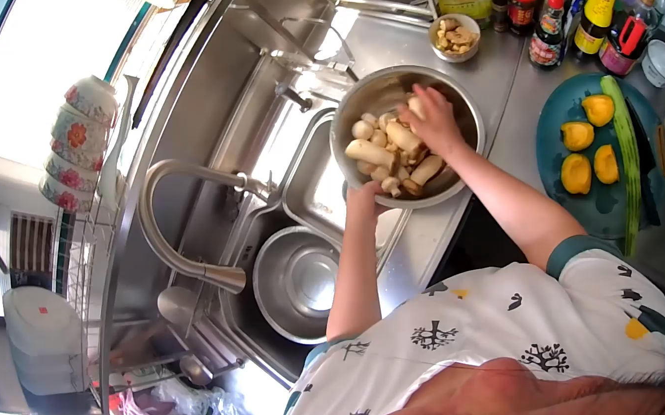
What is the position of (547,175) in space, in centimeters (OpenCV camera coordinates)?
(42.2, -4.9, 48.7)

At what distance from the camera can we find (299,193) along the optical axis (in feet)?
2.80

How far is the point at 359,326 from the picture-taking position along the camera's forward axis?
1.491 feet

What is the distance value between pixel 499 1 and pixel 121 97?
0.74 metres

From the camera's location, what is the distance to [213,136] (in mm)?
724

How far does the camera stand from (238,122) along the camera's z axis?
73.6 cm

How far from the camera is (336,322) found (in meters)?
0.47

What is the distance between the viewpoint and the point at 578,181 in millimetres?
427

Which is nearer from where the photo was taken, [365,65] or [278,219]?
[365,65]

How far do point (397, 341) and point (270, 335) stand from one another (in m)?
0.71

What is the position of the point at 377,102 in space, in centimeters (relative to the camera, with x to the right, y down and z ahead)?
(9.4, -21.7, 59.7)

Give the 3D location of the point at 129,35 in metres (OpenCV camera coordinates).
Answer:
(-0.381, -0.298, 0.398)

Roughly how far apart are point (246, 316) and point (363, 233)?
62.9 centimetres

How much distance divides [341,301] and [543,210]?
12.94 inches

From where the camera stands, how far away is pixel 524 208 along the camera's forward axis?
347mm

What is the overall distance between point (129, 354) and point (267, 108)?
33.77 inches

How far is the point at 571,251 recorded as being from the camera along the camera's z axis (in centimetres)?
25.7

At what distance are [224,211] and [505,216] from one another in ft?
2.33

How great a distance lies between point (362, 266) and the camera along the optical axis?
1.582ft
